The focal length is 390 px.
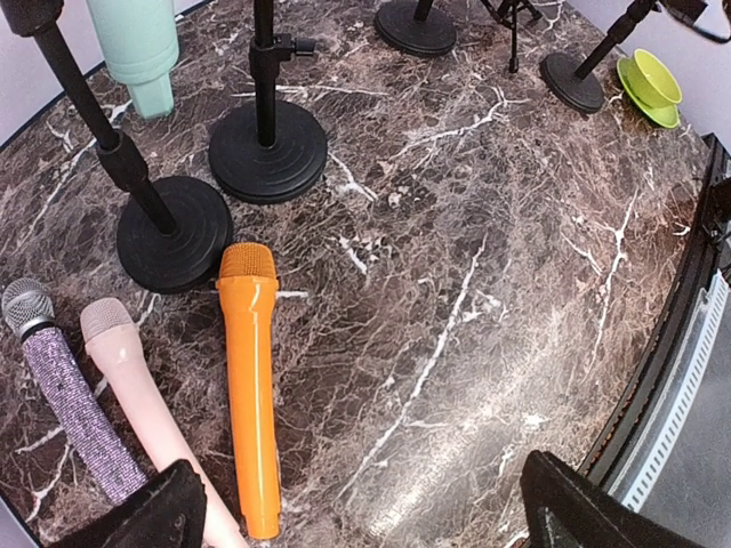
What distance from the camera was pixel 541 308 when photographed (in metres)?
0.363

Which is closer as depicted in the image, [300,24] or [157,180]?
[157,180]

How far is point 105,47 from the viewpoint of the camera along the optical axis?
0.359 ft

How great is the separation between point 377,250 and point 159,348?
210mm

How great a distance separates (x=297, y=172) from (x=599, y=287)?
344mm

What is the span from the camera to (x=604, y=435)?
33.8 cm

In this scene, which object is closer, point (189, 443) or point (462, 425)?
point (189, 443)

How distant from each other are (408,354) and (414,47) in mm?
355

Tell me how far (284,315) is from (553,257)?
280 mm

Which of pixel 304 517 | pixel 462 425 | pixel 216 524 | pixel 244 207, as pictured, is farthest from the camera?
pixel 244 207

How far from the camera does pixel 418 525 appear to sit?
292mm

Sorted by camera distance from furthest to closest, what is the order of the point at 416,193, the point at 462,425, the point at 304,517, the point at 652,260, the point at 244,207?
the point at 652,260
the point at 416,193
the point at 244,207
the point at 462,425
the point at 304,517

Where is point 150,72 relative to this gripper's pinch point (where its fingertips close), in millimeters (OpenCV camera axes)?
(-86, -136, 36)

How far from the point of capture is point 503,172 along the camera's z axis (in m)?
0.399

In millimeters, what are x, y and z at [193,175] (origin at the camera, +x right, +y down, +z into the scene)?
(-155, -96, 344)

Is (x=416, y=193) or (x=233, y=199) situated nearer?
(x=233, y=199)

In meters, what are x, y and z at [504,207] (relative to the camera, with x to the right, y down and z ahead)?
(0.155, -0.072, 0.386)

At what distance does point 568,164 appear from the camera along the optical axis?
420 millimetres

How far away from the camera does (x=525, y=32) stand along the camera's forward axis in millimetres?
486

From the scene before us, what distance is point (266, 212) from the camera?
34.5 centimetres

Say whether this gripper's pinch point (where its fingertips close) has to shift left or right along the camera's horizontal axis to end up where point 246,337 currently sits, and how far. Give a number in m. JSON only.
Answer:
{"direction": "left", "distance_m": 0.084}

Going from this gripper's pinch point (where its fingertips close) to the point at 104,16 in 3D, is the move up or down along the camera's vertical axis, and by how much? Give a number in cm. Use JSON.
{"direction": "up", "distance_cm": 14.4}

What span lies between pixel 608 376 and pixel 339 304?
0.986 ft

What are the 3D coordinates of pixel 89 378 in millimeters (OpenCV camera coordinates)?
(-234, 90, 281)

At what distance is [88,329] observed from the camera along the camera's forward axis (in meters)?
0.252

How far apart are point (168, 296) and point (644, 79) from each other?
0.704 m

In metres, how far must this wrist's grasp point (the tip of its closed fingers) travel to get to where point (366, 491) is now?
0.239
